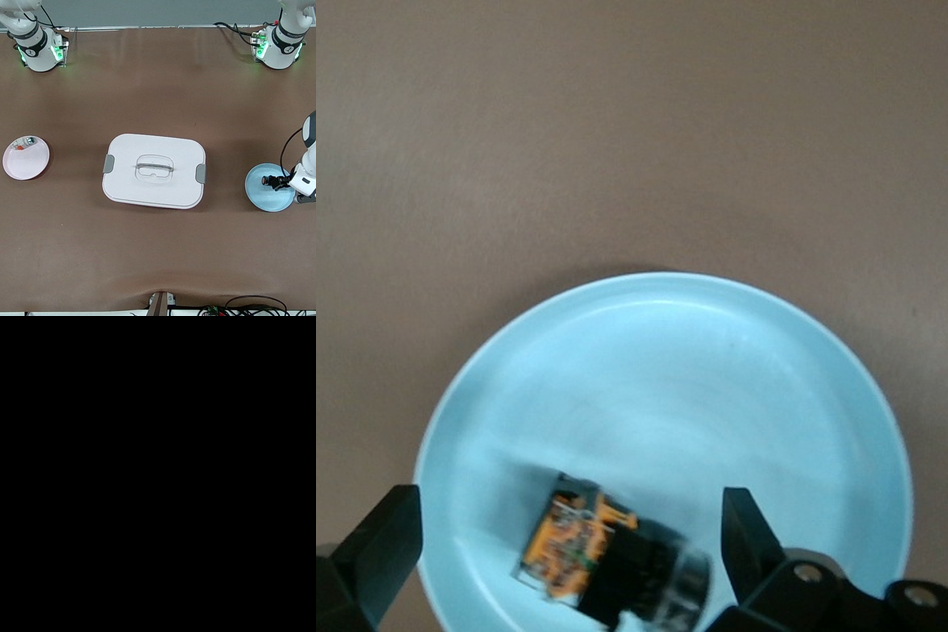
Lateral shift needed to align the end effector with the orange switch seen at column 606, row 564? Right by 1.1 centimeters
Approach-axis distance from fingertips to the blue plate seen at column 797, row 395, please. 3.7 centimeters
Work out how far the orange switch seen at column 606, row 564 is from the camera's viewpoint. 18.0 centimeters
